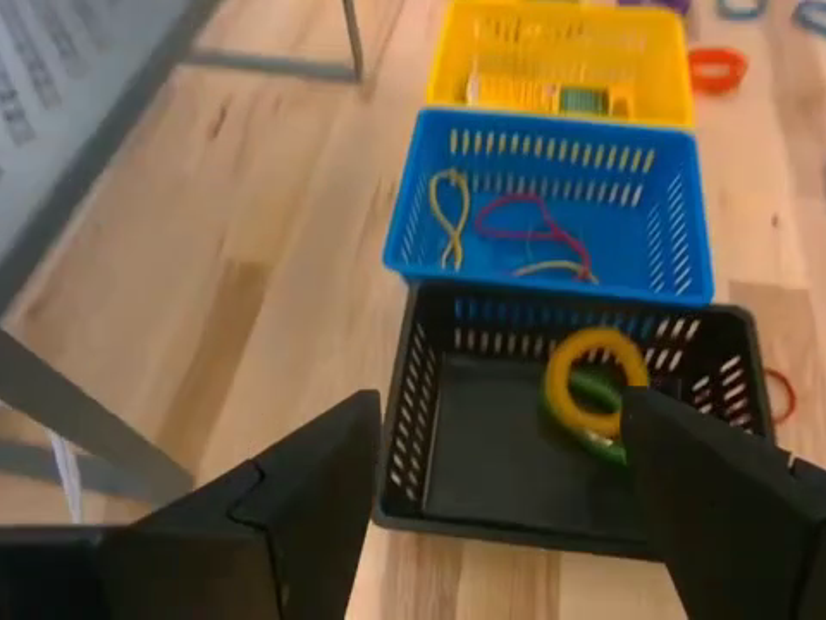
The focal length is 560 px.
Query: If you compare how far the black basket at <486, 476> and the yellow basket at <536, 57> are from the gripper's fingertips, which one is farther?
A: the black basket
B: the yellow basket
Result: B: the yellow basket
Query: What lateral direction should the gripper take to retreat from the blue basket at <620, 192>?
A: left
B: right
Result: A: left
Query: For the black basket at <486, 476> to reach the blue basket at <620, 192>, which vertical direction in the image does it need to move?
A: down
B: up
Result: B: up
